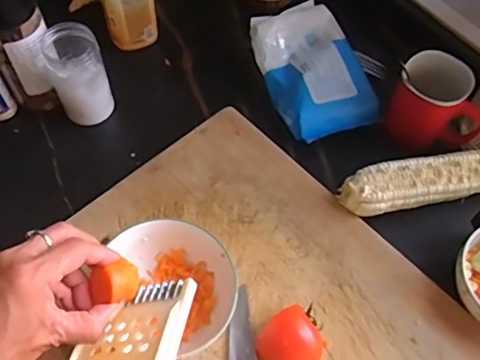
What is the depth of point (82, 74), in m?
0.56
